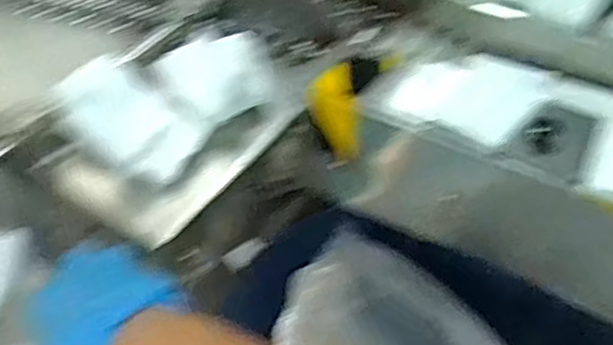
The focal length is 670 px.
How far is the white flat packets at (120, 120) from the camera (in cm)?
62.4
